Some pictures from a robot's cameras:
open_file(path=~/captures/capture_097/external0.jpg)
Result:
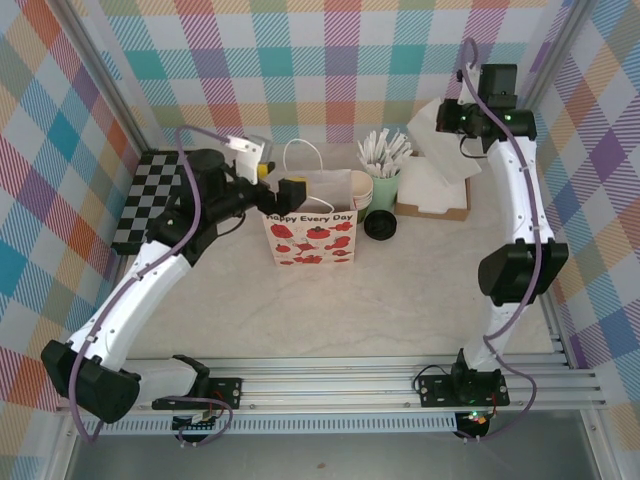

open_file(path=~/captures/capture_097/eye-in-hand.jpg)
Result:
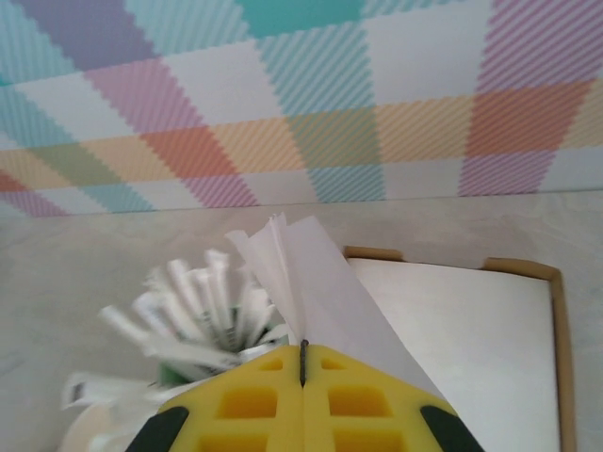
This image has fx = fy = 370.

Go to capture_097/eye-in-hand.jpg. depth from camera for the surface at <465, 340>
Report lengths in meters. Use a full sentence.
The distance from the camera to the surface at <465, 340> is 0.347 m.

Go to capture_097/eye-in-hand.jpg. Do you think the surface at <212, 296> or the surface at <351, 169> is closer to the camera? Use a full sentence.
Comparing the surface at <212, 296> with the surface at <351, 169>, the nearer to the camera is the surface at <212, 296>.

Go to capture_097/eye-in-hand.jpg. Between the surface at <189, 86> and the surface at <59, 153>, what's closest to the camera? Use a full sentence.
Between the surface at <189, 86> and the surface at <59, 153>, the one more in the foreground is the surface at <189, 86>.

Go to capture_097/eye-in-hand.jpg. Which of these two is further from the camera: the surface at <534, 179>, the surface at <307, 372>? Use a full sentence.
When the surface at <534, 179> and the surface at <307, 372> are compared by camera distance, the farther is the surface at <534, 179>.

